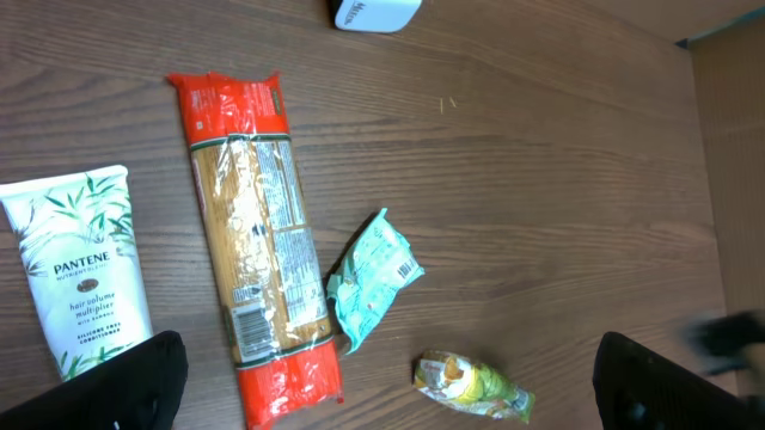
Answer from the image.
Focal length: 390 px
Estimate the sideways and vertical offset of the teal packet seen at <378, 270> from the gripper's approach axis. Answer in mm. Go 5 mm to the left and 140 mm down.
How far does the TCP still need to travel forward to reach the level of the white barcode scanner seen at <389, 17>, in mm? Looks like 392 mm.
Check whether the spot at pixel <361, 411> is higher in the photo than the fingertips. No.
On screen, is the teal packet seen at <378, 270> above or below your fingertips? The teal packet seen at <378, 270> appears above the fingertips in the photo.
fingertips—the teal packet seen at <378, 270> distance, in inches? Close to 11.0 in.
